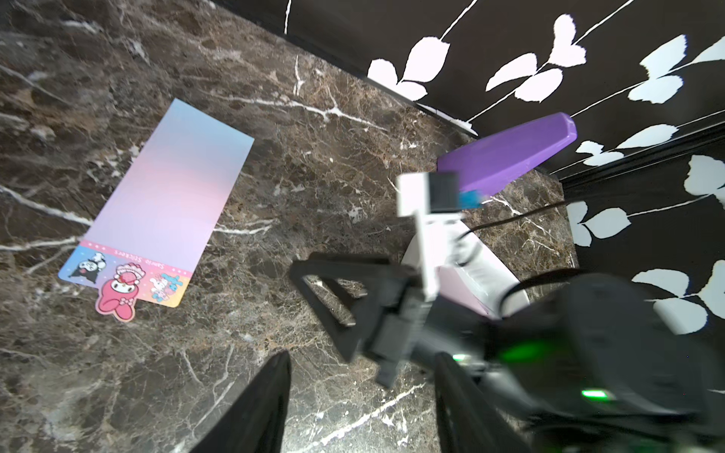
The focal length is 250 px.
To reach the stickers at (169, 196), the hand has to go left.
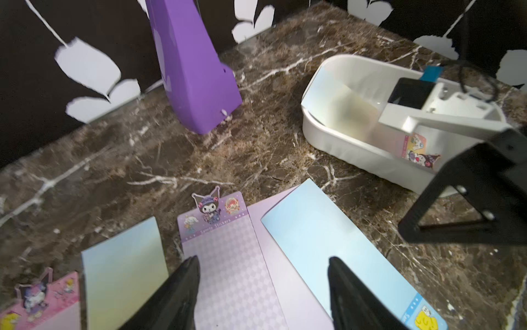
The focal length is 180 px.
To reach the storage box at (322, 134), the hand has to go right.
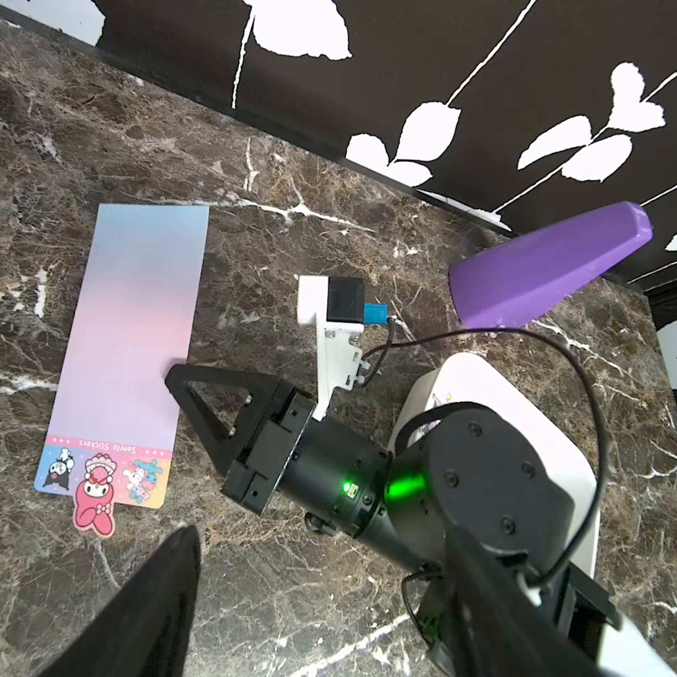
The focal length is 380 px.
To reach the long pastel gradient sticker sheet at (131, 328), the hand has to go left.
